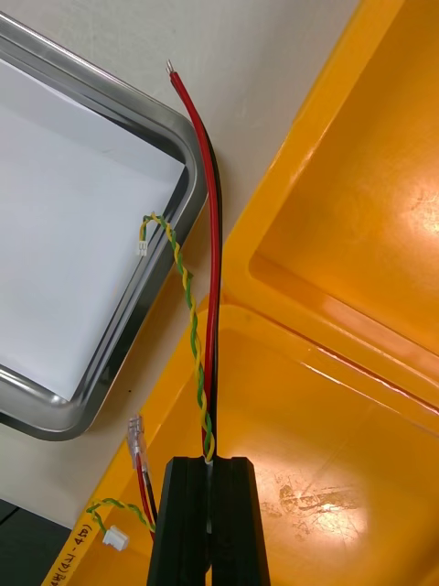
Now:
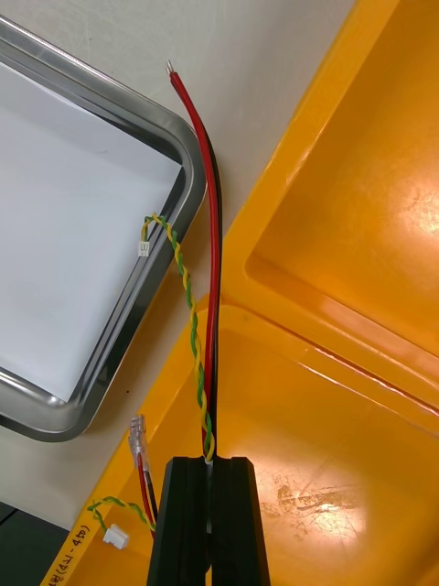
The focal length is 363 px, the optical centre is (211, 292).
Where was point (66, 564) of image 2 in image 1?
[68, 563]
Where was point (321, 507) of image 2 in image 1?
[323, 507]
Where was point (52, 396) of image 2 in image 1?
[55, 395]
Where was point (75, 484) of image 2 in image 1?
[77, 483]
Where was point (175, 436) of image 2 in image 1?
[177, 435]
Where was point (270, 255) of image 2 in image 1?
[273, 254]
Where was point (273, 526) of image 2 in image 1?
[274, 525]
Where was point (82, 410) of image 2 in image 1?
[85, 409]
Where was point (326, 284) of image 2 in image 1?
[328, 284]
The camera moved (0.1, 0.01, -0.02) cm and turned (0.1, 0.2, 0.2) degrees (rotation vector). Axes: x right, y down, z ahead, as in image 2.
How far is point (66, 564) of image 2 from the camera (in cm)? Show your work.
Match in image 1: (68, 563)
Lens distortion: small
Corrected for the turn = (68, 563) rotated by (-0.1, -0.2, -0.2) degrees = (67, 565)
Disparity in x = 67 - 66 = 1 px, too small to triangulate
Depth by eye: about 26.4 cm
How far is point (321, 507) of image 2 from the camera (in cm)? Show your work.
Match in image 1: (323, 507)
Lens distortion: small
Corrected for the turn = (323, 507) rotated by (-0.1, -0.2, -0.2) degrees = (322, 507)
Disparity in x = 322 - 321 = 1 px, too small to triangulate
Depth by eye: about 32.1 cm
